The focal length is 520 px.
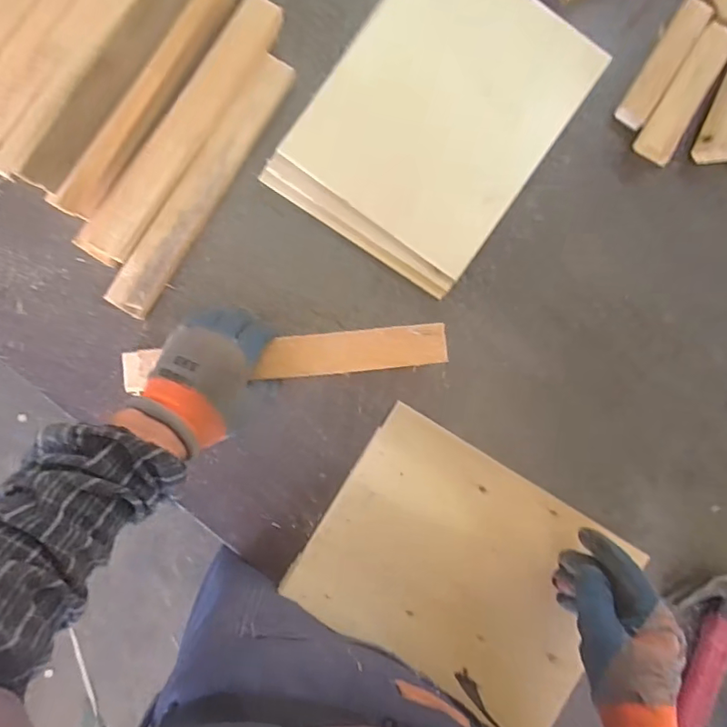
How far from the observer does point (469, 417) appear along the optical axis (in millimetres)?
564

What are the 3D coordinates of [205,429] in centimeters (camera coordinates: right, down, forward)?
(-13.9, 5.8, 46.2)

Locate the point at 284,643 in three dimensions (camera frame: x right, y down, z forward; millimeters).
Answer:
(-64, 227, 424)

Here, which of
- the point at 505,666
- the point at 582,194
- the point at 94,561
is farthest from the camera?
the point at 582,194

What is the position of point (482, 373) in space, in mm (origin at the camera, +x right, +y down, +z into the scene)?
(127, 11, 563)

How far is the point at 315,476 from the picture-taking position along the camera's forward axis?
554 millimetres

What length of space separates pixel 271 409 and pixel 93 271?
0.233 m

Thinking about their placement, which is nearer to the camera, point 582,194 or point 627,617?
point 627,617

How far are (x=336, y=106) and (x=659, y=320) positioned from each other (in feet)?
1.376

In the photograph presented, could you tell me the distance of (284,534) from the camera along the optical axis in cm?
55.0

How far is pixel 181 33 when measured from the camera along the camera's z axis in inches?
20.06

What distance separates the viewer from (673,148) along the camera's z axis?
571 mm

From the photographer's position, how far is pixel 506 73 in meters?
0.566

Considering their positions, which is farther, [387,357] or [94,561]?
[387,357]

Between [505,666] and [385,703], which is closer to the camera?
[385,703]

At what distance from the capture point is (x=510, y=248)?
574 mm

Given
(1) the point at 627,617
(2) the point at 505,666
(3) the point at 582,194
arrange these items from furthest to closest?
(3) the point at 582,194 > (2) the point at 505,666 > (1) the point at 627,617

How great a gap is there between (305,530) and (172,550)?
920mm

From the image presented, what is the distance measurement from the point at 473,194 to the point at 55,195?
0.417 m

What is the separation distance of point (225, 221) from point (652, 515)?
0.547 meters

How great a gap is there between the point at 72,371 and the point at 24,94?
10.18 inches

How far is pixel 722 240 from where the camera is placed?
0.586 meters

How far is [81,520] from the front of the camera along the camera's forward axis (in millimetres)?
365
